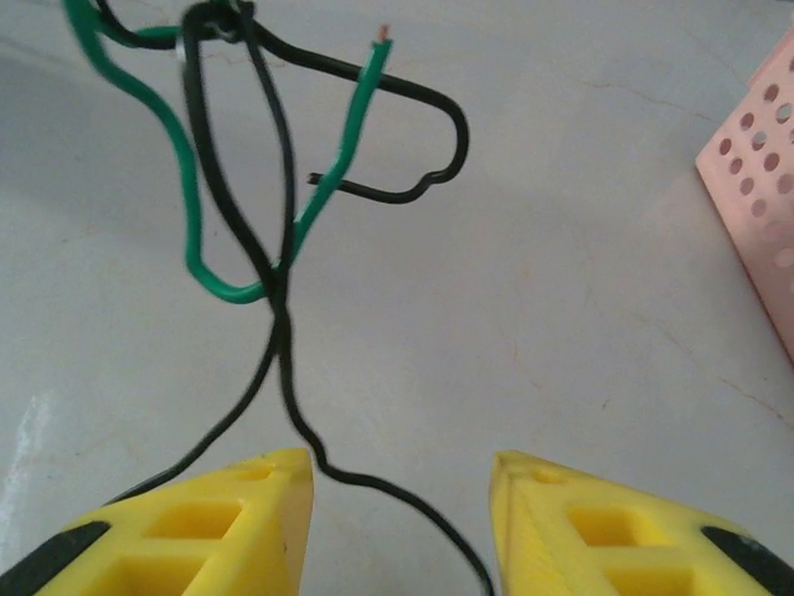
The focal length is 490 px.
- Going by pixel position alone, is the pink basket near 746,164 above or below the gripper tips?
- The pink basket near 746,164 appears above the gripper tips in the image.
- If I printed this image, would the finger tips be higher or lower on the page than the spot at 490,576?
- The finger tips are higher in the image.
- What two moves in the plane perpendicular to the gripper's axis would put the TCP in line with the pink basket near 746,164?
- The alignment correction needed for the pink basket near 746,164 in the gripper's own frame is 17.0 centimetres to the right and 2.4 centimetres up.
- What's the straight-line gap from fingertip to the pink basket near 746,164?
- From the fingertips, the distance to the pink basket near 746,164 comes to 24.5 centimetres.
